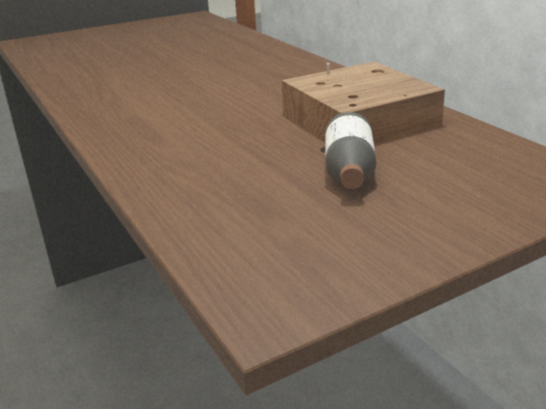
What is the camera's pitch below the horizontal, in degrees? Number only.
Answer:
29
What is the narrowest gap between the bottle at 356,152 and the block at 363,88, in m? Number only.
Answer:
0.005
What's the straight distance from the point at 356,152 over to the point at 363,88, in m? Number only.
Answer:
0.239
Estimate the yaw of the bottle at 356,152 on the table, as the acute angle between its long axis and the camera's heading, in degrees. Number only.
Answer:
6
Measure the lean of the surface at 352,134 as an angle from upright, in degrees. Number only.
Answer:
87
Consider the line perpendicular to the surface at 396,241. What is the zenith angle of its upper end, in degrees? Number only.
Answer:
0
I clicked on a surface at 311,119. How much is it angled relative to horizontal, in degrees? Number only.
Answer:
90
